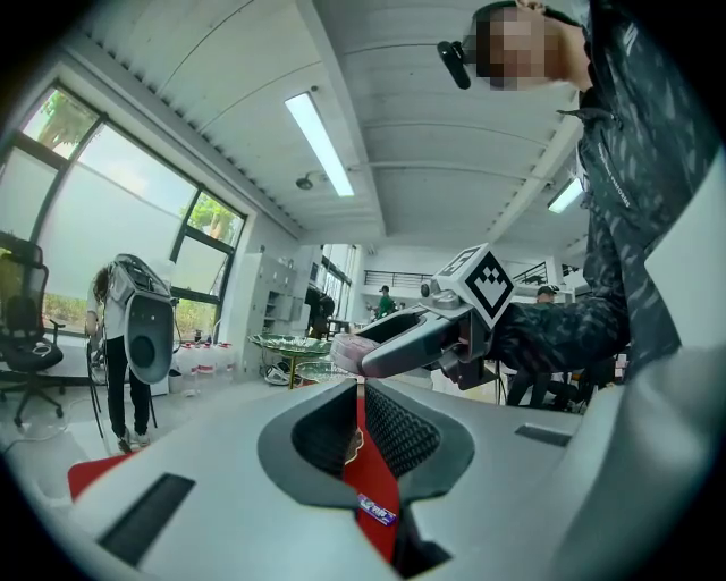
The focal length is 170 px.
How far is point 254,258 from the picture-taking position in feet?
7.518

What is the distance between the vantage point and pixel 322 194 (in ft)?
7.929

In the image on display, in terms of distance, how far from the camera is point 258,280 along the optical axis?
2.252 meters

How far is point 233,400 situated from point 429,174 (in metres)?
3.524

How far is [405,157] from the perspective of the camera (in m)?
1.609

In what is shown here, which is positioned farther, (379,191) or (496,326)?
(379,191)

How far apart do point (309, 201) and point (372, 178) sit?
1322 mm

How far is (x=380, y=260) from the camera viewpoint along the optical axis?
4695 millimetres

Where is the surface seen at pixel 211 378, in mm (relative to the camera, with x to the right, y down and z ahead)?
(-1956, 1118, 1676)

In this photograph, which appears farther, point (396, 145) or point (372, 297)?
point (372, 297)

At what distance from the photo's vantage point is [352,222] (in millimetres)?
3180

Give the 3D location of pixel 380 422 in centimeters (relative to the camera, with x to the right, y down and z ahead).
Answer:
(1.1, 7.3, 8.3)

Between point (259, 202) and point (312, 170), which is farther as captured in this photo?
point (259, 202)

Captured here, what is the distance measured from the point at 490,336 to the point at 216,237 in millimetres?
3253

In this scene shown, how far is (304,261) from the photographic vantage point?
3.915 metres

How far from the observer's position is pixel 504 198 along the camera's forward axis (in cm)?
179.5

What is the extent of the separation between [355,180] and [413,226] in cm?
140.7
